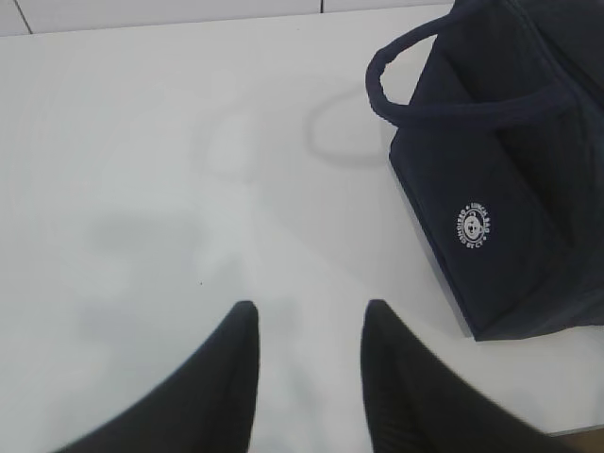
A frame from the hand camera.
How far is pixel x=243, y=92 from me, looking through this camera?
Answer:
549 mm
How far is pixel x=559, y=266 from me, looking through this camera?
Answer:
271 mm
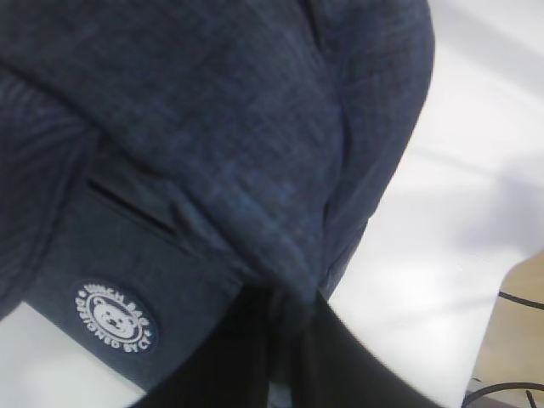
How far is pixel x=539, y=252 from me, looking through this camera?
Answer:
319 mm
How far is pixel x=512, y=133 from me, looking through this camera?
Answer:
371 mm
